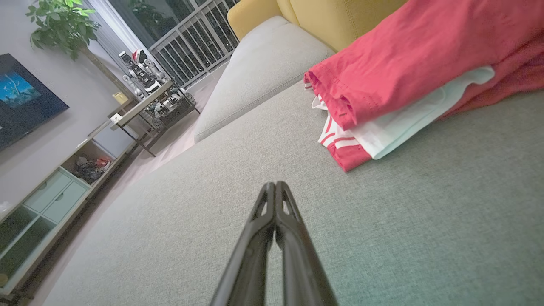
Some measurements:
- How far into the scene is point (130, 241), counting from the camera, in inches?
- 13.0 in
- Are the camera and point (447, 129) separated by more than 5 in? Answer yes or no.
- yes
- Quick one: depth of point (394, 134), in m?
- 0.180 m
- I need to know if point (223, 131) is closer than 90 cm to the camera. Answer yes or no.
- yes
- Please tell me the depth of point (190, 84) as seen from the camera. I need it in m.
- 3.582 m
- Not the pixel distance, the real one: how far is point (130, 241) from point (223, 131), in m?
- 0.257 m
